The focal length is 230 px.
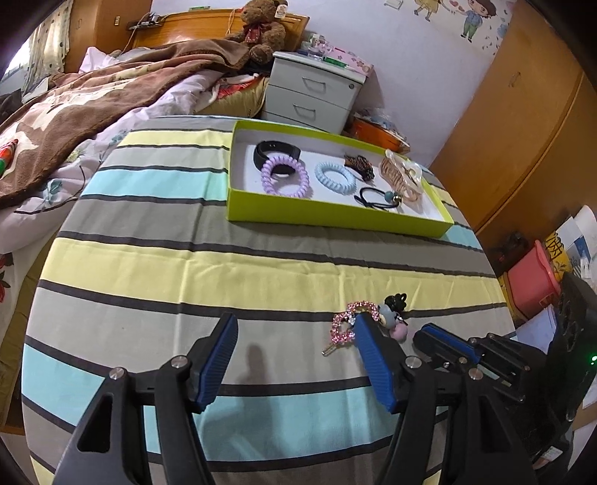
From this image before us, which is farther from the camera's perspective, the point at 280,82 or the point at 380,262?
the point at 280,82

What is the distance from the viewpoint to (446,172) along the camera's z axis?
0.994 m

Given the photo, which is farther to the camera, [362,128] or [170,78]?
[362,128]

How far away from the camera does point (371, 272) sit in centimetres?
20.3

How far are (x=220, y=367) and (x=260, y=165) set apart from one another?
20.9 cm

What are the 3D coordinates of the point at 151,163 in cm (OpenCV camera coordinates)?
(-16.5, -10.8, 21.0)

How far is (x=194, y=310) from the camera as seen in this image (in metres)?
0.140

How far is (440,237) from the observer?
0.890 feet

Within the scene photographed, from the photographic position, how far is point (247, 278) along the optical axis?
0.166 meters

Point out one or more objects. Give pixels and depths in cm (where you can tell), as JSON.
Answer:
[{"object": "wooden wardrobe", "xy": [522, 130]}, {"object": "white nightstand", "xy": [317, 93], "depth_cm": 79.2}, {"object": "pink rhinestone clip", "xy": [349, 322], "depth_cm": 16.5}, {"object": "pink bin", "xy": [533, 276]}, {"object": "lime-green tray", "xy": [335, 220], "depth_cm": 21.1}, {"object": "brown blanket", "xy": [93, 97]}]

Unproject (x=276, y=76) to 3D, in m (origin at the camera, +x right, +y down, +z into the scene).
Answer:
(-0.081, -0.780, 0.764)

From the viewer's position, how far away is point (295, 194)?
218 mm

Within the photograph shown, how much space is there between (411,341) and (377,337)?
0.107 m

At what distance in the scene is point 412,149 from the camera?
1228mm

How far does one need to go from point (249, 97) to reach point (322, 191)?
2.737ft

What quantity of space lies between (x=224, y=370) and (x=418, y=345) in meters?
0.153

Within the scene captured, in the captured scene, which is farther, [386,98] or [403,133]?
[403,133]

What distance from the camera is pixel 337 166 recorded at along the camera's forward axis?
0.277 meters
